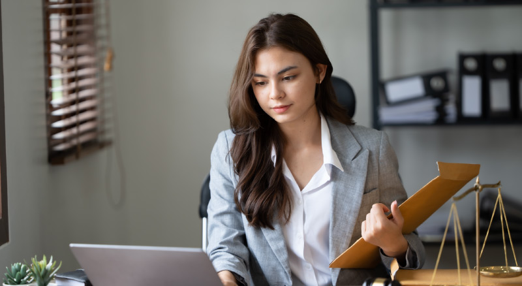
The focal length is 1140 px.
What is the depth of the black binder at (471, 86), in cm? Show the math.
Edges: (471, 53), (471, 119)
True size ~ 24.1 cm
Size in pixels = 119 - 53 = 66 px
Distance = focal length * true size / size in pixels = 1140 * 24.1 / 66 = 416.3 cm
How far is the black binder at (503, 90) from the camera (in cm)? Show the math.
Edges: (500, 53), (502, 119)
True size ~ 24.0 cm
Size in pixels = sqrt((502 - 500)**2 + (119 - 53)**2) = 66 px
Distance = focal length * true size / size in pixels = 1140 * 24.0 / 66 = 414.5 cm
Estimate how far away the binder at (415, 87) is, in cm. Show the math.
Edges: (383, 93), (448, 81)
True size ~ 24.1 cm
Size in pixels = sqrt((448 - 383)**2 + (93 - 81)**2) = 66 px
Distance = focal length * true size / size in pixels = 1140 * 24.1 / 66 = 416.3 cm
